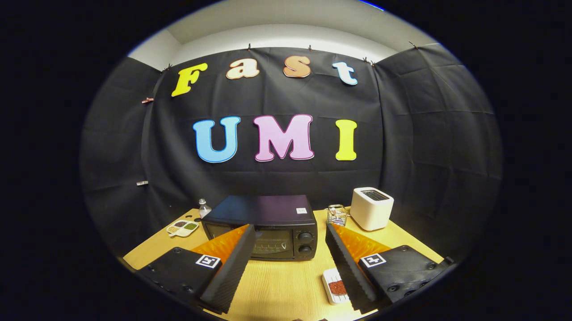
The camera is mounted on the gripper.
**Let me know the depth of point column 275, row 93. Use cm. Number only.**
81.0

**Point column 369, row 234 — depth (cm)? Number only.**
46.6

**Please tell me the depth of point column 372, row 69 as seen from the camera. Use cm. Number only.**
84.1

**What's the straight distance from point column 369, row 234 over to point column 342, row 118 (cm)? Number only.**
79.9

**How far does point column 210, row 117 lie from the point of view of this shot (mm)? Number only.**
771

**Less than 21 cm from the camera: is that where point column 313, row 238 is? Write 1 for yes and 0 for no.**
0

